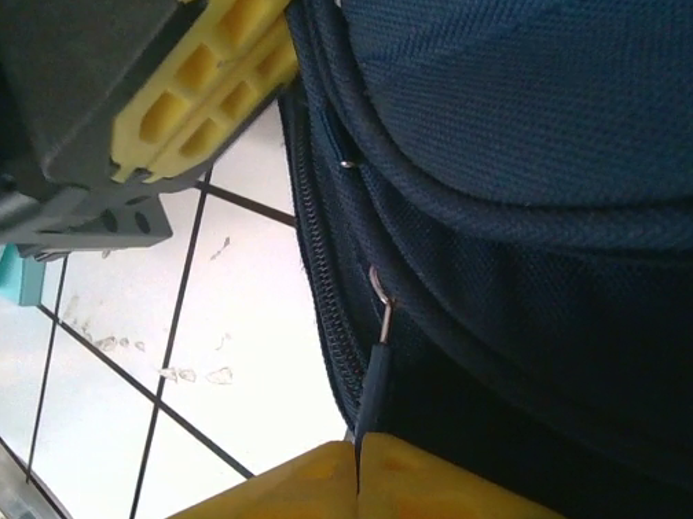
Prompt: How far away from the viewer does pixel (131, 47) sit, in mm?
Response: Roughly 81 millimetres from the viewpoint.

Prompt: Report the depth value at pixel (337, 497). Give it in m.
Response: Roughly 0.069 metres from the viewpoint.

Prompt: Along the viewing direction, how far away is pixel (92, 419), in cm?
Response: 27.5 centimetres or so.

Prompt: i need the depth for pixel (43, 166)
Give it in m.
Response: It's roughly 0.087 metres from the lens.

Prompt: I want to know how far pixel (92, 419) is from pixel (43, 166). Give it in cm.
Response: Looks like 22.7 centimetres.

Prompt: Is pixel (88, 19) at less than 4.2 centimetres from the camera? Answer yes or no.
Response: No.

